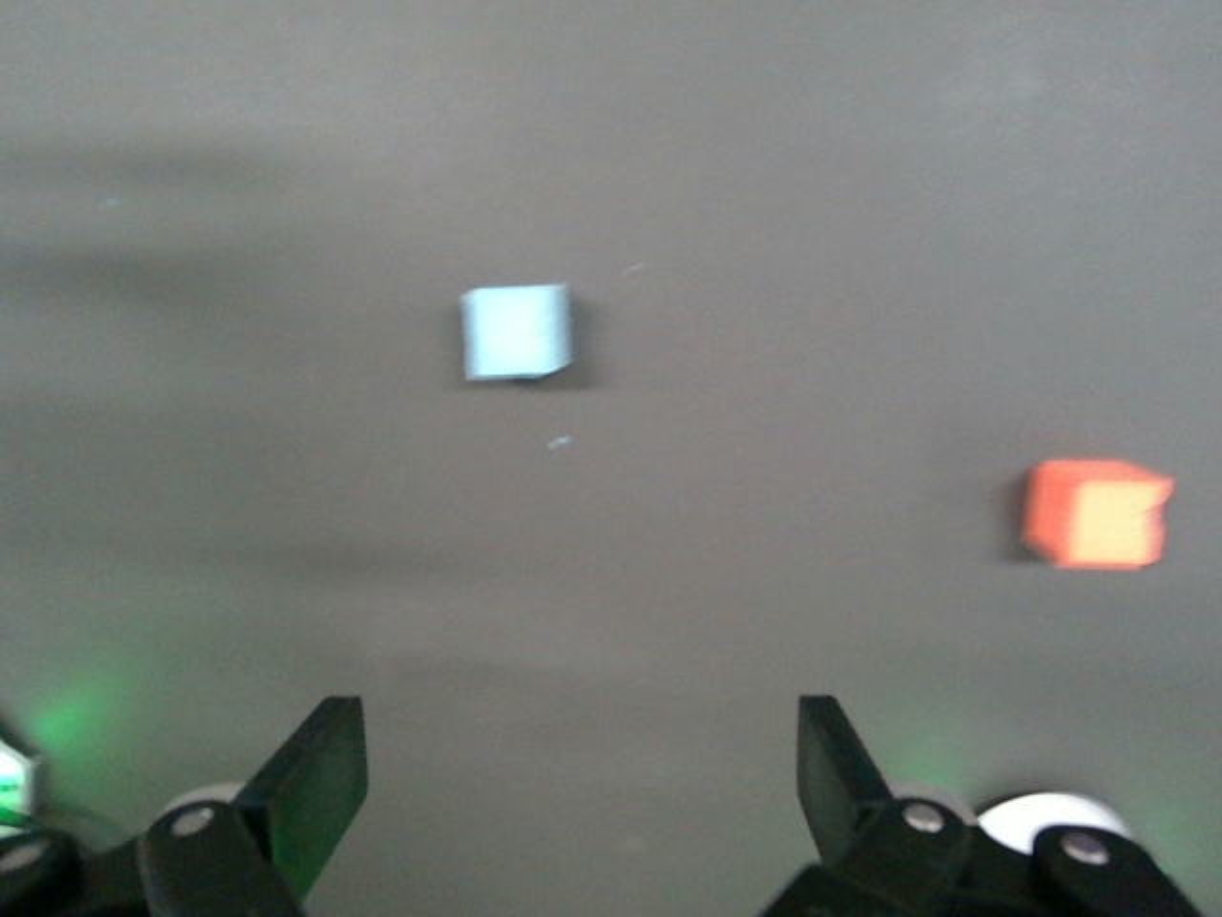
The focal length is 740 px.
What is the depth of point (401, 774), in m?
0.703
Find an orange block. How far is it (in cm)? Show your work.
Position in the image: (1093, 512)
Opposite edges: (1093, 568), (1099, 459)
Size in the image = sqrt((1099 - 1093)^2 + (568 - 459)^2) = 109 px
Physical size: about 8.4 cm
Depth = focal length * physical size / size in the image = 740 * 8.4 / 109 = 57.0 cm
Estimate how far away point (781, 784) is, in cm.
67.1
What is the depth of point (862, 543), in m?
0.610
